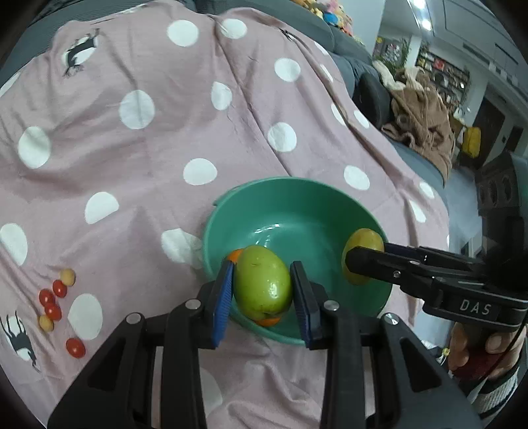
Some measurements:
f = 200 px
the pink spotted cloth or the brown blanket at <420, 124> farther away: The brown blanket.
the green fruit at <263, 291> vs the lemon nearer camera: The green fruit.
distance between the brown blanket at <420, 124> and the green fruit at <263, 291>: 117.5 cm.
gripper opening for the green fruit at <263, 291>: 3.0 cm.
